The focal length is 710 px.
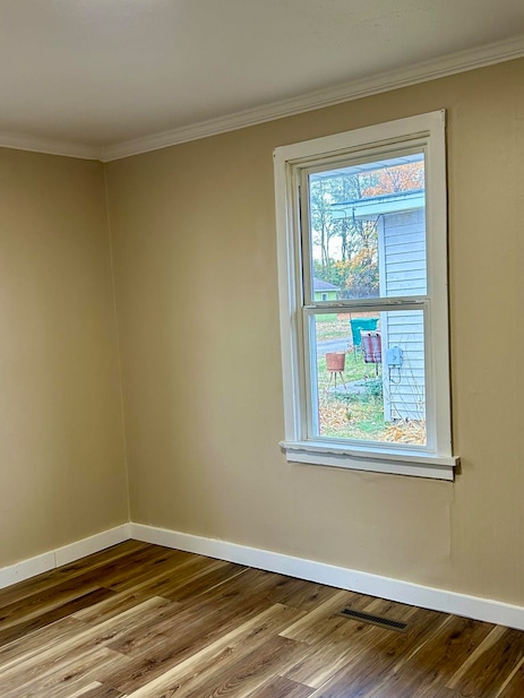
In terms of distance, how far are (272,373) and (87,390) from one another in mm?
1209

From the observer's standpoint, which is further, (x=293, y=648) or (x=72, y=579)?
(x=72, y=579)

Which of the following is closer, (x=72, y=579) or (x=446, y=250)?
(x=446, y=250)

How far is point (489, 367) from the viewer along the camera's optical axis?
9.83ft

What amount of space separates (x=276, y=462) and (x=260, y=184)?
1.43 metres

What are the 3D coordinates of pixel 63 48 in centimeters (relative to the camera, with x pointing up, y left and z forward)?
(107, 71, 258)

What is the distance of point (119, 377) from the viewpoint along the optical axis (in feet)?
14.4

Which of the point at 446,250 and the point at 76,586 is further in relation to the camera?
the point at 76,586

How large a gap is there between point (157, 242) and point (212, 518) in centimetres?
162

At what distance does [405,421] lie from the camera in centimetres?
332

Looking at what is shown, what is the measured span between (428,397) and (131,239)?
202 cm

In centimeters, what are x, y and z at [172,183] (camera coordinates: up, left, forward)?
(92, 50, 399)

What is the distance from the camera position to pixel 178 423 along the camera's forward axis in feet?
13.5

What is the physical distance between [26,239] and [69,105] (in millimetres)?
880

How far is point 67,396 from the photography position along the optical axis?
4.08m

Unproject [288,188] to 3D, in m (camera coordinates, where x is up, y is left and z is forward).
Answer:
(0.79, -0.13, 3.55)

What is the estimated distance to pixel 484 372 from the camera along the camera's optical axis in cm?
301

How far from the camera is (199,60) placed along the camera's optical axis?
2798 mm

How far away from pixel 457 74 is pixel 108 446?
9.15ft

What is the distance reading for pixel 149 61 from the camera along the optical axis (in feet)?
9.11

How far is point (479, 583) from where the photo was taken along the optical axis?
10.1ft
